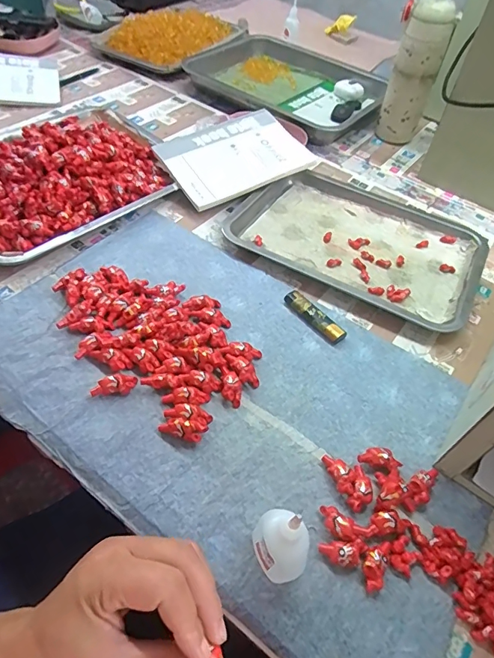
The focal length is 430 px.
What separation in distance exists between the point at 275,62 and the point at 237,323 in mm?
701

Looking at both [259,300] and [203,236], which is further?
[203,236]

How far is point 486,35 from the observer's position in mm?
537

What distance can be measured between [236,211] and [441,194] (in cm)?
33.3

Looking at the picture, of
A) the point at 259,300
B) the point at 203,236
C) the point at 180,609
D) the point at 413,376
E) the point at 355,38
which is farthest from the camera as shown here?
the point at 355,38

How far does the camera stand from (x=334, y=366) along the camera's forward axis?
0.45 meters

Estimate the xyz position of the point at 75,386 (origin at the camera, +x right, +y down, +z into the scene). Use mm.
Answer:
(-163, 55, 412)

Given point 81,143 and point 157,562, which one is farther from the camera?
point 81,143

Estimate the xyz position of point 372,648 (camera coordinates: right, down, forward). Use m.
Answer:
(0.087, 0.222, 0.301)

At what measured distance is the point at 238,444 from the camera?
0.39 m

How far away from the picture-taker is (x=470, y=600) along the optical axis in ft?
1.03

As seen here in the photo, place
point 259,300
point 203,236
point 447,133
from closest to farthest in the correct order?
point 259,300 → point 203,236 → point 447,133

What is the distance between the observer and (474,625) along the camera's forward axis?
0.31 meters

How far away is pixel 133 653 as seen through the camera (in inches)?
9.44

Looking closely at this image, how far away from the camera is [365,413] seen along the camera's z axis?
417mm

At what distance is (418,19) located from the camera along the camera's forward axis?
2.064 feet

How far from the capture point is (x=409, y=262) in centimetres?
56.1

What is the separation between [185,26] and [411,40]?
51.6cm

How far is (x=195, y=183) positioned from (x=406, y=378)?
376 millimetres

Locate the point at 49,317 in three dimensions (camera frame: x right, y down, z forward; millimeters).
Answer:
(-208, -12, 458)

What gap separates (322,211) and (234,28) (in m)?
0.61

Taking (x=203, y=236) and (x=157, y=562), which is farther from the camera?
(x=203, y=236)

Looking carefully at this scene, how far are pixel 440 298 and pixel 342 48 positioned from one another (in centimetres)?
79.3
